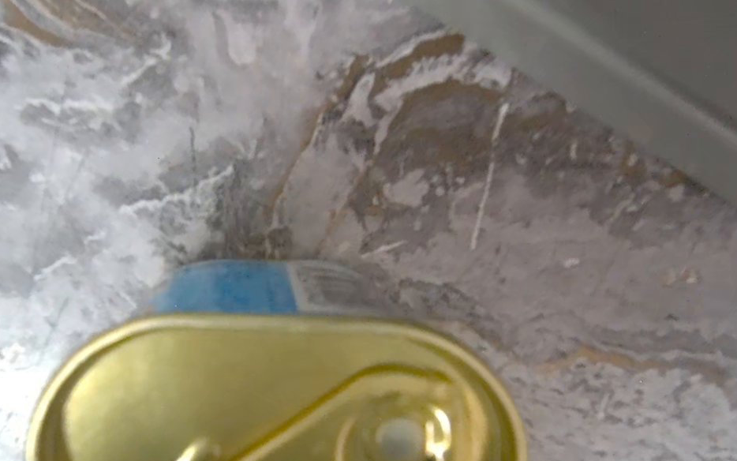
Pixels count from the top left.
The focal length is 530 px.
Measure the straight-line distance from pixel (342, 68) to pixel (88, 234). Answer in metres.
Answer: 0.057 m
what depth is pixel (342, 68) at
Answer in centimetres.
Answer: 10.3 cm
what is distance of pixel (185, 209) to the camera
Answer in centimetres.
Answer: 9.9 cm
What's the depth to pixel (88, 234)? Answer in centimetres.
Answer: 9.6 cm
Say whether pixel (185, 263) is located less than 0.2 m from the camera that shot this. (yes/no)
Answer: yes
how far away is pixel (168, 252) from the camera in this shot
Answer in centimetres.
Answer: 9.9 cm
